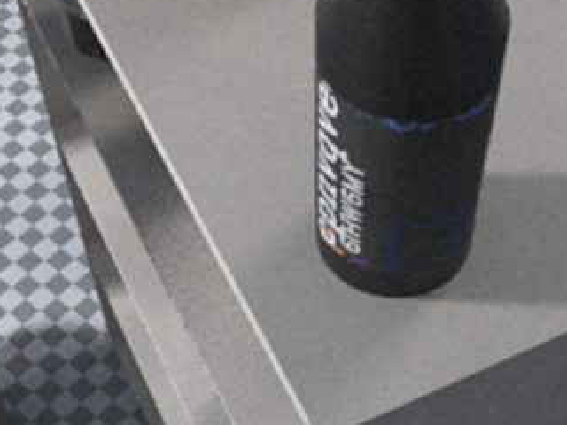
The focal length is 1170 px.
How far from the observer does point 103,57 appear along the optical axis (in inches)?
25.73

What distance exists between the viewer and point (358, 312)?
393 mm

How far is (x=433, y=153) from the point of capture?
13.27 inches

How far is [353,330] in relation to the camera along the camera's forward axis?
38.9 centimetres

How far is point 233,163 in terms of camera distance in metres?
0.434

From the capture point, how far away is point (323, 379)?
37.7 centimetres

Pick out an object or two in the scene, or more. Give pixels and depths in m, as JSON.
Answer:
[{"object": "bottle", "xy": [408, 77], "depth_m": 0.313}]

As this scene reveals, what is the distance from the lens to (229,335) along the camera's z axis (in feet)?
1.807
